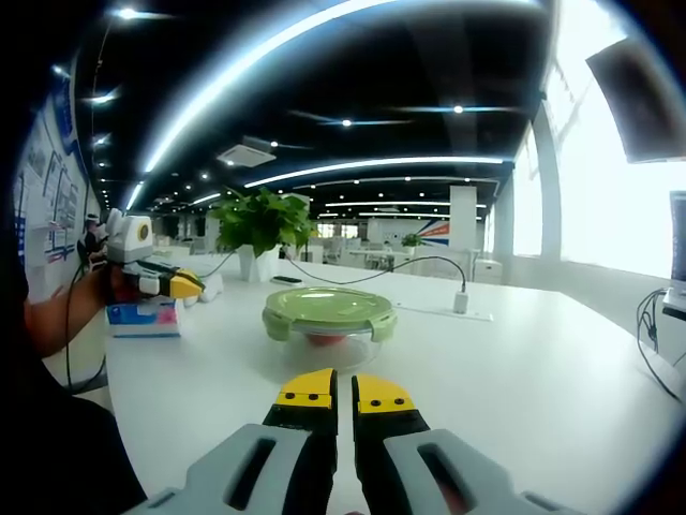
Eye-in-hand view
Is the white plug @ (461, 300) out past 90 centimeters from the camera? no
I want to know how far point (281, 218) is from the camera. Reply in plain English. Roughly 65.4 centimeters.
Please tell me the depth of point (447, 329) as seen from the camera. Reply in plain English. That's 39.3 centimeters.
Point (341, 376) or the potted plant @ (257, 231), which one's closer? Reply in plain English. Point (341, 376) is in front.
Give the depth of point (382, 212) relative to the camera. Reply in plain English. It's 533.1 centimeters away.
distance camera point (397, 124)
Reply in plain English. Estimated at 304.1 centimeters.
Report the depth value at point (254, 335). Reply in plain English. Maybe 32.2 centimeters.
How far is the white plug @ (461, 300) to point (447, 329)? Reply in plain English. Roughly 12.5 centimeters in a straight line.
